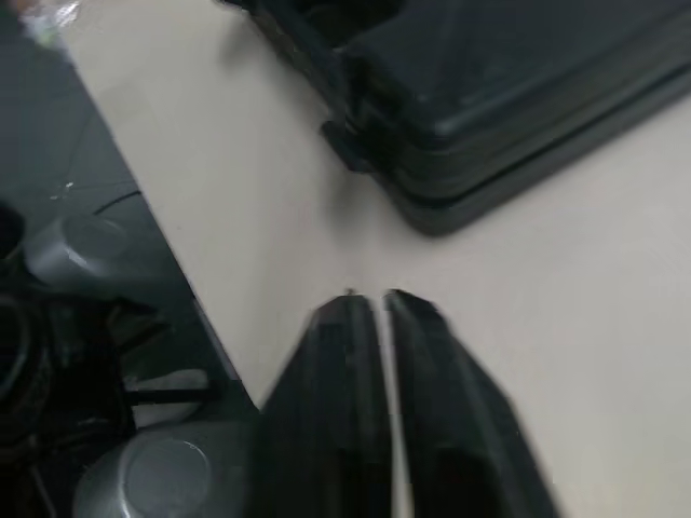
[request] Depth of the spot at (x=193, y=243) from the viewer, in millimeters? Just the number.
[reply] 210
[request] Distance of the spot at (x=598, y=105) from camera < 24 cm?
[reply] Yes
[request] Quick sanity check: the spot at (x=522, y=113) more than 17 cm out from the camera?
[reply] No
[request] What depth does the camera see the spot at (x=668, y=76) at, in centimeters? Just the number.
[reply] 16.3
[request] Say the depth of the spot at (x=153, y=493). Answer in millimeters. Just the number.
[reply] 268
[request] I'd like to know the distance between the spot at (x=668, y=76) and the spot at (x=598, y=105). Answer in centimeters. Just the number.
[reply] 3.8
